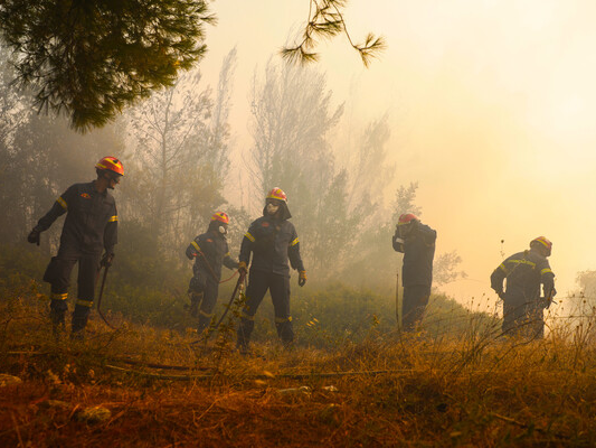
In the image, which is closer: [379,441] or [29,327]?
[379,441]

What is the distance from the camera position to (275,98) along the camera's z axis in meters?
26.0

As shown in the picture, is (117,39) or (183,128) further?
(183,128)

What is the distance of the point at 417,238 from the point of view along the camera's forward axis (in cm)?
700

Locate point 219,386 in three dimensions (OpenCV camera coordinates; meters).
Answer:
(-0.54, 1.12, 2.57)

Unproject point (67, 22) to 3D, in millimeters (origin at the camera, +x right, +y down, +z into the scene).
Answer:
(-2085, -1815, 3330)

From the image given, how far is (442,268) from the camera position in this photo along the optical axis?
2062 centimetres

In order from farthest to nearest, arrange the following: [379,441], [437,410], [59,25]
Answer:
[59,25] > [437,410] > [379,441]

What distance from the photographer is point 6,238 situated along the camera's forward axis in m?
14.1

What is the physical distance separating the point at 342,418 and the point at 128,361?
1741 millimetres

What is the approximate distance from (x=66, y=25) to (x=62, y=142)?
50.5ft

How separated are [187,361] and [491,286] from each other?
19.0 ft

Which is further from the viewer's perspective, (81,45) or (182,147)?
(182,147)

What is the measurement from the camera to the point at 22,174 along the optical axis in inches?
609

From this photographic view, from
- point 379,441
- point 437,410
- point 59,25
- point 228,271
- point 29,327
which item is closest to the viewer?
point 379,441

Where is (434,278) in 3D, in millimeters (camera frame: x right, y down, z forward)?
(7432, 2964, 20748)

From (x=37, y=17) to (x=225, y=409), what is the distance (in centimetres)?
402

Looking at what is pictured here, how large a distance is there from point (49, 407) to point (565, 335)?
4.28 metres

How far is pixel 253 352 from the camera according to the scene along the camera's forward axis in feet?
14.0

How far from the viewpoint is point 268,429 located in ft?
6.26

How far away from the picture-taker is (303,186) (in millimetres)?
20426

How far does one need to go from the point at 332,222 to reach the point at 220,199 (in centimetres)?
590

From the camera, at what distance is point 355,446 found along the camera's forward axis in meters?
1.77
